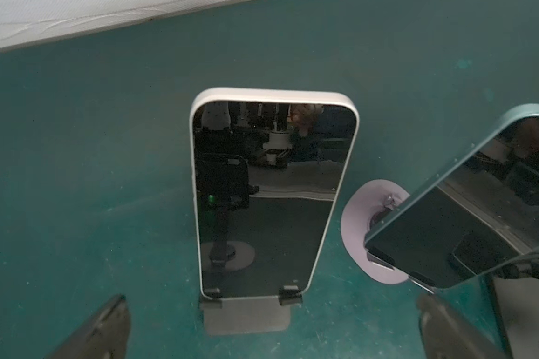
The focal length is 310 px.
Q1. Relative to the gripper's current aim, how far over and up or down is the black stand at (248, 318)?
A1. left: 0.018 m / down: 0.148 m

Q2. What's the spacing between the jaw tips and the lilac round-based stand at (357, 216)?
A2. 0.217 m

Q3. Do we move right or left to line up with the teal-rimmed phone at (510, 197)?
A3. right

Q4. Determine if the end effector, advanced 0.03 m along its pointing direction, would still be short of the teal-rimmed phone at (510, 197). True or false?
A4. true

Q5. How much further along its pointing direction must the tool tip go to reach the level of the black stand at (248, 318)?
A5. 0.103 m

